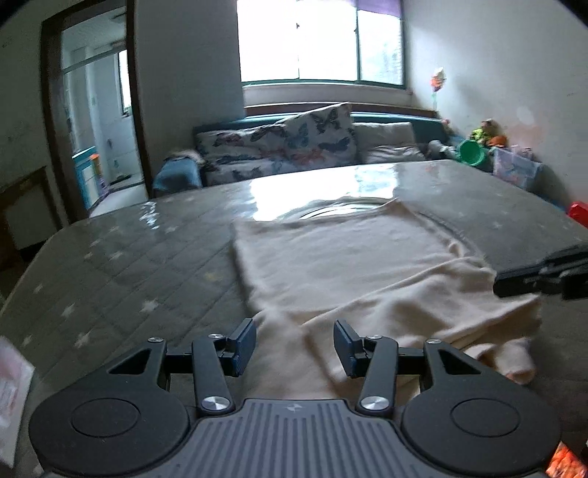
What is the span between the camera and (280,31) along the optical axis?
2.065m

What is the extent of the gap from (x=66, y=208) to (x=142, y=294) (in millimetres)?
2270

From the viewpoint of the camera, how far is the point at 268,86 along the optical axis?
225.5 centimetres

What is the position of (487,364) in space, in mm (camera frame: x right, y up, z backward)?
(141, -77, -155)

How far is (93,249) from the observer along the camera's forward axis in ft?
1.208

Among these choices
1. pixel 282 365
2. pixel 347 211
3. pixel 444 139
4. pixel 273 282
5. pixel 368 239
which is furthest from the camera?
pixel 444 139

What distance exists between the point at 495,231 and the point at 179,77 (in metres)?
2.063

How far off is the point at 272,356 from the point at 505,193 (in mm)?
700

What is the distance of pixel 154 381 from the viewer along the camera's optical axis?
66 millimetres

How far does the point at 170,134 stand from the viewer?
5.602ft

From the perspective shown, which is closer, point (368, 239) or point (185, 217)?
point (368, 239)

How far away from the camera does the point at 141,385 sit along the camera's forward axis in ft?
0.204

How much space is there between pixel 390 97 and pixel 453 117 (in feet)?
2.612

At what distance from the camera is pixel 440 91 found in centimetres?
224.8

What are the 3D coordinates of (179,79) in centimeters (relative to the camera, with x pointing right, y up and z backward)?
(-84.1, 129.3, -151.6)

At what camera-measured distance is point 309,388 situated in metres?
0.171

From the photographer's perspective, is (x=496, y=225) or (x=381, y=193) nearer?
(x=496, y=225)

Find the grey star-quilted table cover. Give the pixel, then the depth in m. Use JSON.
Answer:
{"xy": [121, 268], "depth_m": 0.318}
